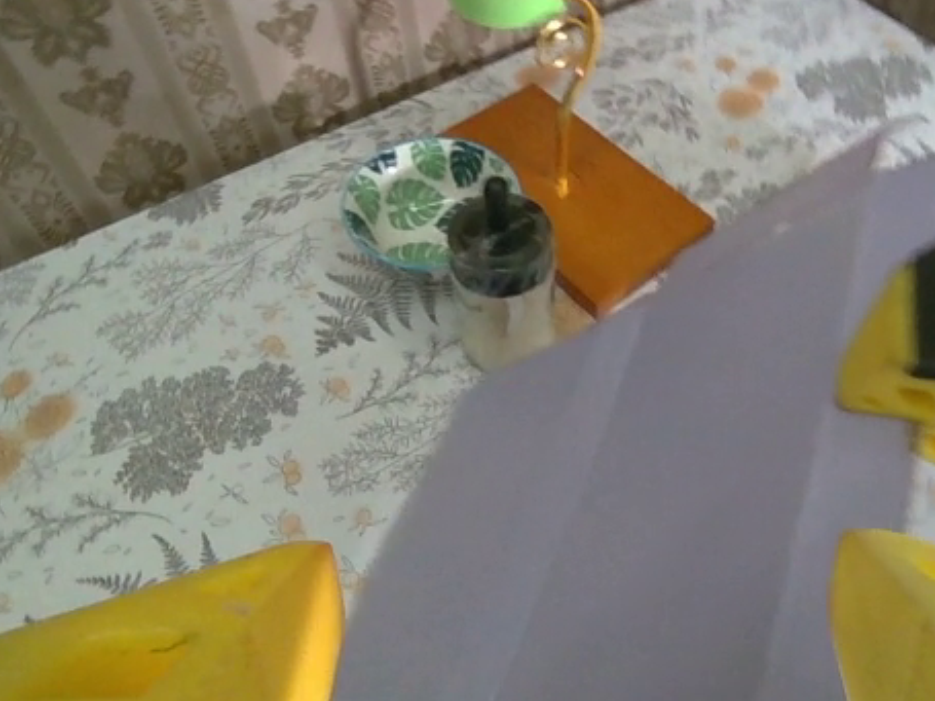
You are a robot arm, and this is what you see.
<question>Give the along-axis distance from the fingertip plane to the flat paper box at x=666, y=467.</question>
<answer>12.5 centimeters</answer>
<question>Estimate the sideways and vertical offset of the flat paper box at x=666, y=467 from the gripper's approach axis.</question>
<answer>2.7 centimeters to the right, 8.4 centimeters down</answer>
